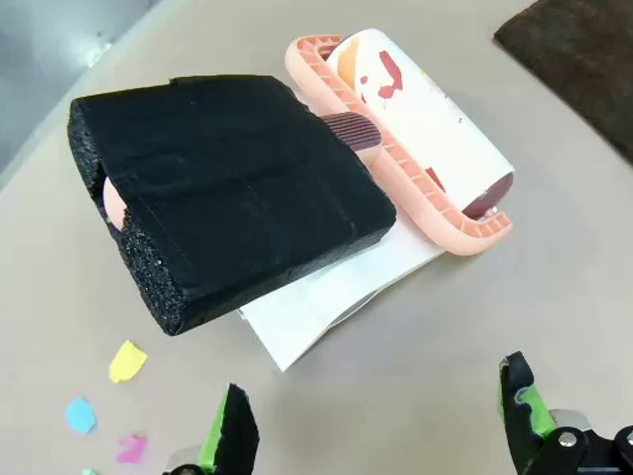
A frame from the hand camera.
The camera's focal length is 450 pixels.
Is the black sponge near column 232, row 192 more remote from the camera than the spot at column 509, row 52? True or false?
false
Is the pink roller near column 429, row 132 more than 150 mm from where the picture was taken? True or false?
true
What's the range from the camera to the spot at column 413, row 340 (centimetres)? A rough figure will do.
24 cm
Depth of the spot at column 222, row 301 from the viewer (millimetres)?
115 mm
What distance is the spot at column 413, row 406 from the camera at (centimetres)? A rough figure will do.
23 cm
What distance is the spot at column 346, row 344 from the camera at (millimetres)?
246 mm
